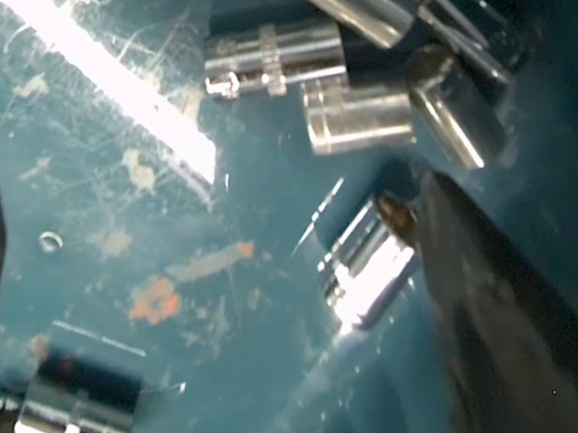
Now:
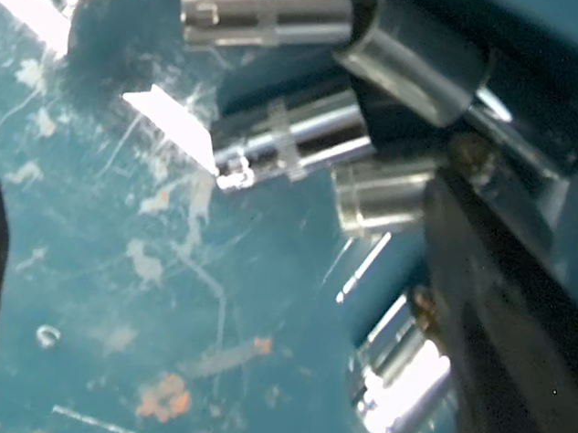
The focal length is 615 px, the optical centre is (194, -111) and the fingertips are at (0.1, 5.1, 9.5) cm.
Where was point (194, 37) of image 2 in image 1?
out of view
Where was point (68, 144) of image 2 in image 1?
[71, 59]
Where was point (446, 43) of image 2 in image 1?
out of view
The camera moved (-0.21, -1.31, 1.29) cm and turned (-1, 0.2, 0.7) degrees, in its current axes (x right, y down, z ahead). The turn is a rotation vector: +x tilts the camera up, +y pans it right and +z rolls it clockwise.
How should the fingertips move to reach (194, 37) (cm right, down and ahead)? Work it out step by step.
In image 1: out of view, so can't triangulate
Estimated depth: about 9.6 cm
Right of the camera = (x - centre x) * depth / focal length = (194 - 194) * 9.6 / 615 = 0.0 cm
Down from the camera = (y - centre y) * depth / focal length = (37 - (-111)) * 9.6 / 615 = 2.3 cm
From the fingertips = (right, down, depth) - fingertips = (0.0, 2.3, 9.6) - (0.1, 5.1, 9.5) = (-0.1, -2.8, 0.1) cm
Would closing now pinch that exact spot? no
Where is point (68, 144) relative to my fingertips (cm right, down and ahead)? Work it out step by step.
In image 1: (71, 59)
Lens distortion: small
Corrected for the turn = (71, 59) rotated by (1, -0.2, -0.7) degrees = (71, 49)
Parallax in y = 49 - 144 = -95 px
Pixels from centre = 49 - (-111) = 160 px
Depth = (focal length * move down - pixels from centre * move ahead) / parallax = (615 * (-1.31) - 160 * 1.29) / (-95) = (-805.65 - 206.4) / (-95) = -1012.05 / (-95) = 10.7 cm
Right of the camera: about -2.2 cm
Down from the camera: about 4.1 cm
From the fingertips = (right, down, depth) - fingertips = (-2.2, 4.1, 10.7) - (0.1, 5.1, 9.5) = (-2.3, -1.0, 1.2) cm
Would closing now pinch that exact spot? maybe
